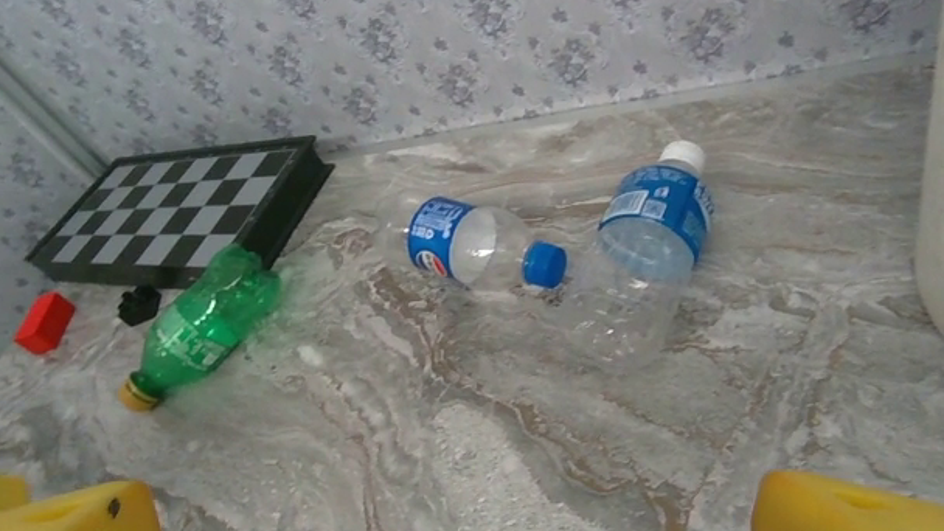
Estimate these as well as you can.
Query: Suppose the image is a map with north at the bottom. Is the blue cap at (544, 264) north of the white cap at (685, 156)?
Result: yes
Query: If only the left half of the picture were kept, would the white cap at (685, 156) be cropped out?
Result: yes
